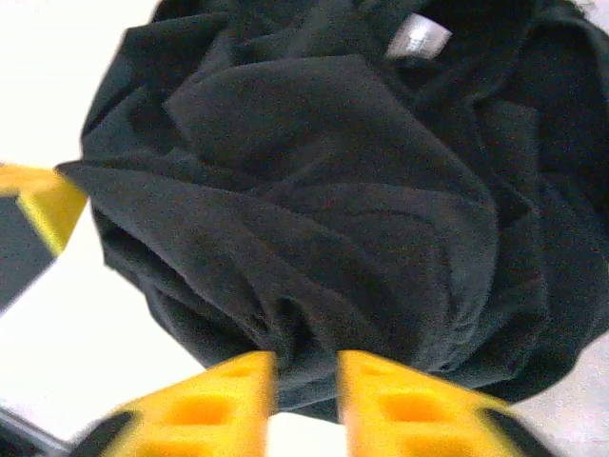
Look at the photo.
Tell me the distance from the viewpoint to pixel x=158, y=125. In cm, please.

28.1 cm

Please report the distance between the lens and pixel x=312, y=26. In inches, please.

7.6 in

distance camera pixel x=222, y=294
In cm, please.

12.8 cm

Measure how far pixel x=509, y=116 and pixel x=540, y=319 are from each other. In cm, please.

9.2 cm

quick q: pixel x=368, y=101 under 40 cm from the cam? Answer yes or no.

Yes

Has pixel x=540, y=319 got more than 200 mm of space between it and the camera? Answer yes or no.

No

